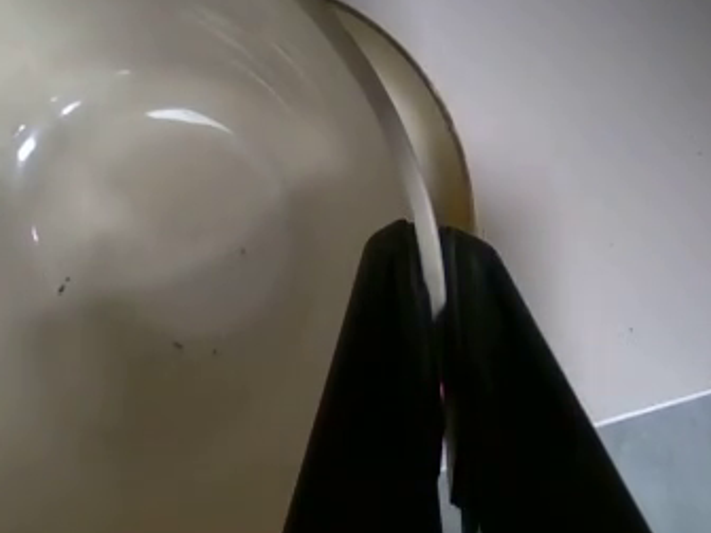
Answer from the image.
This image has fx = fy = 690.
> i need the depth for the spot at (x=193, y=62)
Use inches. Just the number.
6.4
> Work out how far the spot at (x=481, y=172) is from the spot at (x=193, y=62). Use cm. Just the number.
8.0
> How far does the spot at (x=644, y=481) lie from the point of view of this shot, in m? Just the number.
0.531
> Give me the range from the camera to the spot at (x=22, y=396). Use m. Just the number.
0.177
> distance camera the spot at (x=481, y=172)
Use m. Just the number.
0.189
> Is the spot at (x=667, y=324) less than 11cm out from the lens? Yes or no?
No.
